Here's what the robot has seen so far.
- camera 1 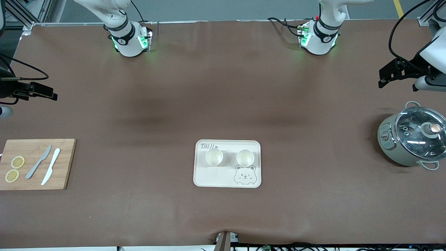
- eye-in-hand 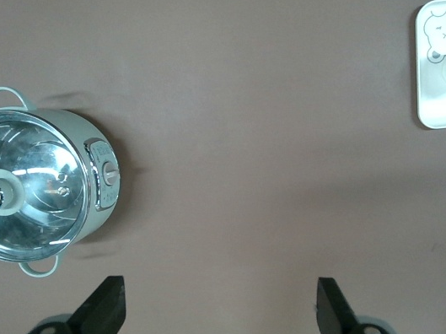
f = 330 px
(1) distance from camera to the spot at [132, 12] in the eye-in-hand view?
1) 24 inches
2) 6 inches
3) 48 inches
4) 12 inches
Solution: 1
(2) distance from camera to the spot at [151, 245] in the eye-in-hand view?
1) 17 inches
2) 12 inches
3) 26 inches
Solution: 3
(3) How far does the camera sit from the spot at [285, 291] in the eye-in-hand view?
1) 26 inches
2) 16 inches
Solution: 1
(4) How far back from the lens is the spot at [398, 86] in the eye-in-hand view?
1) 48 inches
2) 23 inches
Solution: 2
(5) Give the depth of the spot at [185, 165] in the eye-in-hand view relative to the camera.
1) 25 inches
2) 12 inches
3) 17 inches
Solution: 1
